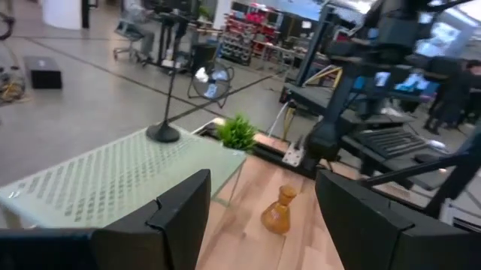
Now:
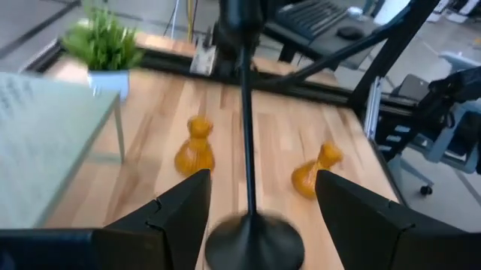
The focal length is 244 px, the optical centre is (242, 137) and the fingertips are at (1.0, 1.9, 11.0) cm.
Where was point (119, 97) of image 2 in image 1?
[244, 161]
